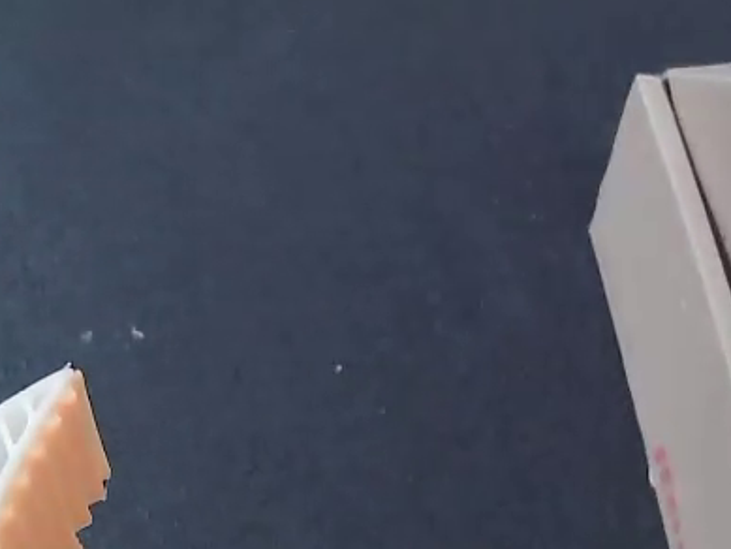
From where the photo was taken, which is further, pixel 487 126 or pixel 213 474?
pixel 487 126

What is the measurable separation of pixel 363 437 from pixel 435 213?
0.244ft

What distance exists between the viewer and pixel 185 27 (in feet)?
1.168

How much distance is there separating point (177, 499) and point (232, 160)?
0.111 m

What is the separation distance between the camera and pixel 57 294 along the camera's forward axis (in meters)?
0.318

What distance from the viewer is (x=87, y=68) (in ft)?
1.152

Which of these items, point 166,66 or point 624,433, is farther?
point 166,66

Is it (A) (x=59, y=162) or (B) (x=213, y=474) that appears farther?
(A) (x=59, y=162)

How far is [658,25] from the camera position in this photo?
347mm

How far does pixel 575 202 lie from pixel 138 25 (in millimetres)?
168

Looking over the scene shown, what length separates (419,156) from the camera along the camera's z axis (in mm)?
330

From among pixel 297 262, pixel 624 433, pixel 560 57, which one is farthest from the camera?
pixel 560 57

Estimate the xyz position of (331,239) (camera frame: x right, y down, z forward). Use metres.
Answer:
(-0.010, -0.011, 0.320)

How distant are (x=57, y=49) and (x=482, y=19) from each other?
6.11 inches

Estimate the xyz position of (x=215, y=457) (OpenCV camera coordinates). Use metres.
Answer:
(-0.045, 0.053, 0.295)

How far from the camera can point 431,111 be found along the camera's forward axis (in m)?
0.337

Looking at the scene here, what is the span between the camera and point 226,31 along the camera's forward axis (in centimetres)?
35.4

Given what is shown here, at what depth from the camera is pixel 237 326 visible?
31.1 centimetres

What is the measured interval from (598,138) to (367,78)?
0.260 ft

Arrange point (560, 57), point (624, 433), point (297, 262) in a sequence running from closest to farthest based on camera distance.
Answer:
point (624, 433)
point (297, 262)
point (560, 57)

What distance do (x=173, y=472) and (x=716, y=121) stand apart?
0.180 m

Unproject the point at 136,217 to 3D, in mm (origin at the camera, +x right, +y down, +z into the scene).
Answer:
(-75, -18, 327)

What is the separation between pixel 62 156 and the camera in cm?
33.7
